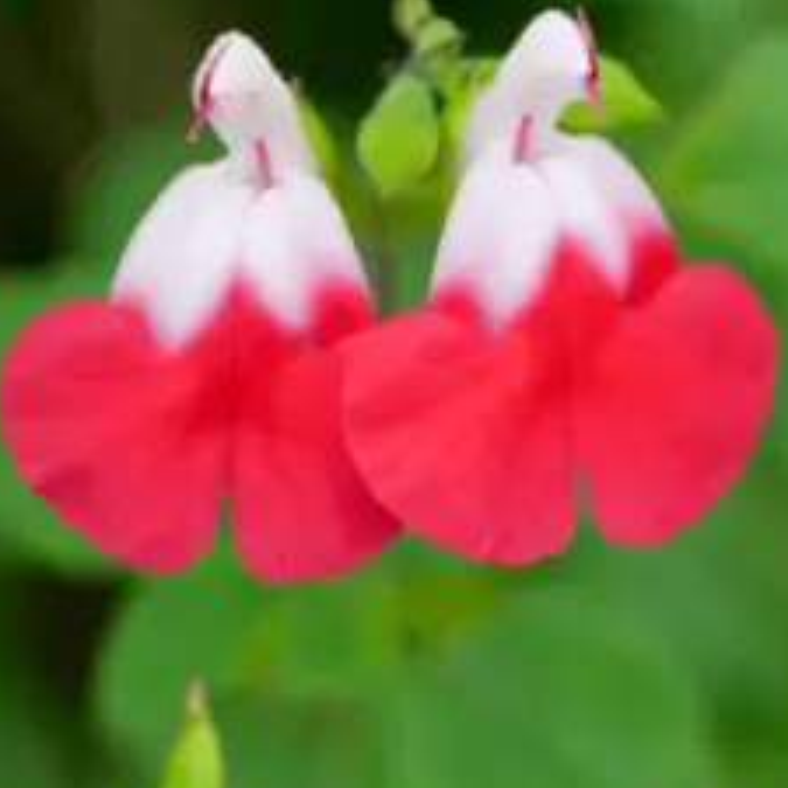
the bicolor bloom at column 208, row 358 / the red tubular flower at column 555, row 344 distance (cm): 1.7
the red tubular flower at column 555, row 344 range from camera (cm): 24.9
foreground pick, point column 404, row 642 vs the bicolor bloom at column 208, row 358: bicolor bloom at column 208, row 358
